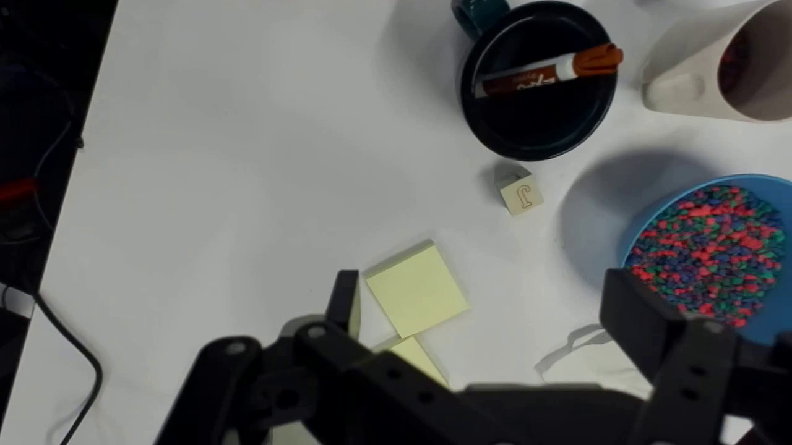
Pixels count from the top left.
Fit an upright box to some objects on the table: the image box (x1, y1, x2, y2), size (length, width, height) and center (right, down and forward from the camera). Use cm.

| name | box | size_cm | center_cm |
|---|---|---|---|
| small wooden cube | [497, 169, 544, 216] | [3.2, 3.0, 3.2] | [10.8, -3.0, 40.4] |

